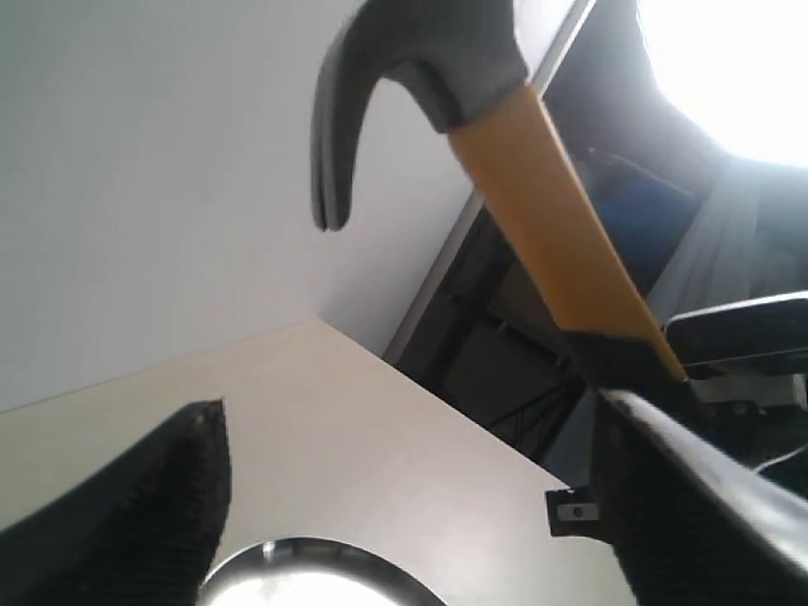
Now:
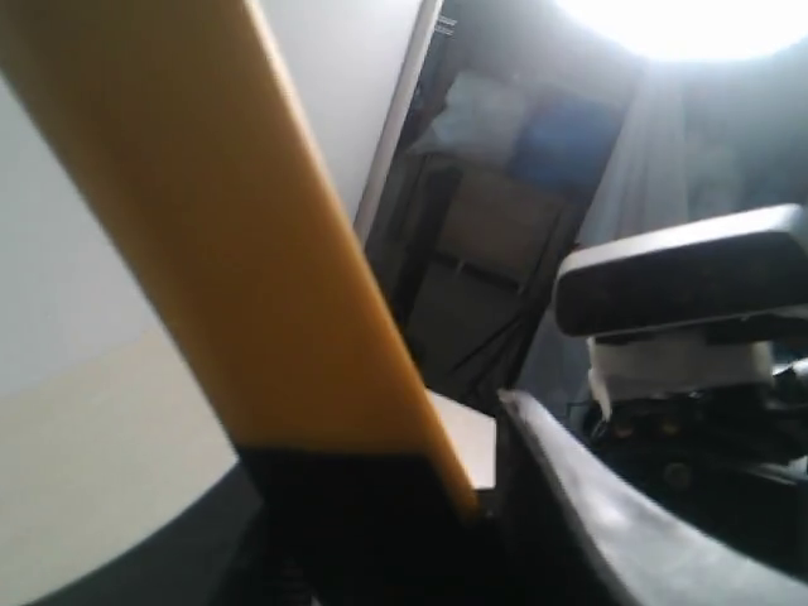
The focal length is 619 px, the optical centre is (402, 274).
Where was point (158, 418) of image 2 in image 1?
[269, 401]
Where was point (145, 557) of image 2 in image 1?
on the gripper
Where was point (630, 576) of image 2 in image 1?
on the gripper
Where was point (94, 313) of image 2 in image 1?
[230, 302]
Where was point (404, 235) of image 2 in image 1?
[454, 283]
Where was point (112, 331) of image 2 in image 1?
[236, 321]
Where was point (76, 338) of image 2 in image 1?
[212, 321]
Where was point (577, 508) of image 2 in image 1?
on the gripper
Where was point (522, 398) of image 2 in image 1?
on the gripper
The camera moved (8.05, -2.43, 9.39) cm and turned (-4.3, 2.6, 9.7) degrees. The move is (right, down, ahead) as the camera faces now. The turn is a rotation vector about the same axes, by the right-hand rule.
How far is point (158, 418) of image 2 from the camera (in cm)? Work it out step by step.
Same point in image 1: (269, 401)
Lens distortion: small
Without the rotation = (269, 401) rotated by (4.3, -2.6, -9.7) degrees = (261, 377)
Shift in x = 261 - 158 = 103 px
Pixels from centre = 261 - 402 = -141 px
Depth = (focal length × move right - pixels from centre × move ahead) / shift = (619 × 8.05 - (-141) × 9.39) / 103 = (4982.95 - (-1323.99)) / 103 = 6306.94 / 103 = 61.2 cm
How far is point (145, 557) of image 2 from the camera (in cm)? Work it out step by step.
Same point in image 1: it moves with the camera, so can't triangulate
Depth by eye ≈ 6.8 cm
